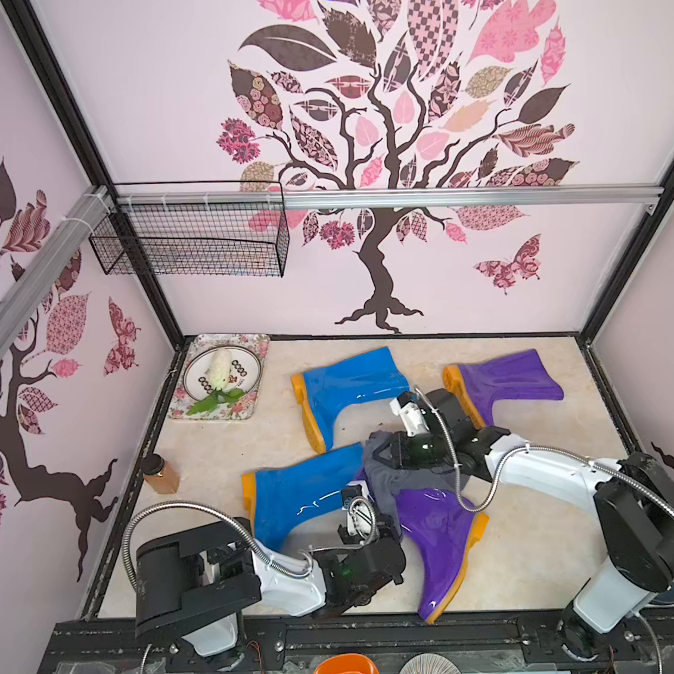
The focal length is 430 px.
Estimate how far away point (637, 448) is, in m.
1.060
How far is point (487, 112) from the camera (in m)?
0.831
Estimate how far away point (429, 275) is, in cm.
114.9
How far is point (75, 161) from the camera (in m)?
0.842
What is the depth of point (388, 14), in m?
0.712
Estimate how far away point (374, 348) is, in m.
1.186
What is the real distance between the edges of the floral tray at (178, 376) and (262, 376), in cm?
21.5
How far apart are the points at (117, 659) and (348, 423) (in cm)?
61.5
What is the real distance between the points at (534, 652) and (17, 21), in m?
1.334
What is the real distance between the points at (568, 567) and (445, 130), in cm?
89.3
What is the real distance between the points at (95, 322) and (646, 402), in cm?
131.4
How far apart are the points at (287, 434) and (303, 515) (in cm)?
22.1
